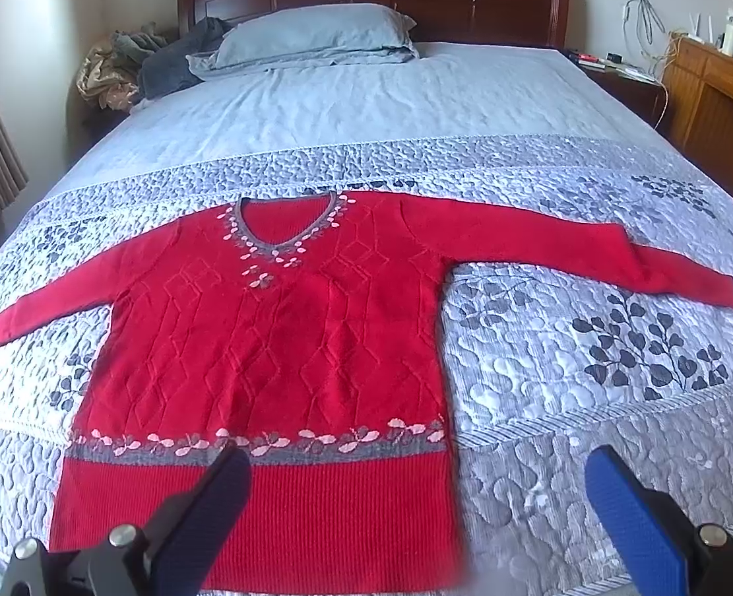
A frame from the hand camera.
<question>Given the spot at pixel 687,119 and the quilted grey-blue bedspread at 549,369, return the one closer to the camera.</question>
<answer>Of the spot at pixel 687,119 and the quilted grey-blue bedspread at 549,369, the lower depth value goes to the quilted grey-blue bedspread at 549,369.</answer>
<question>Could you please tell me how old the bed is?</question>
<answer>I'm afraid the photo can't show how old the bed is.</answer>
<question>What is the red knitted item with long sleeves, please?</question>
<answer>It is a sweater with a V-shaped neckline.</answer>
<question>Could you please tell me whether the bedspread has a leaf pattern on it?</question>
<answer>Yes, the bedspread has dark leafy sprigs on it.</answer>
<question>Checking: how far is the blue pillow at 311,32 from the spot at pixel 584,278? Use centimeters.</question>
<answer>A string stretched from the blue pillow at 311,32 to the spot at pixel 584,278 would measure 133.9 cm.</answer>
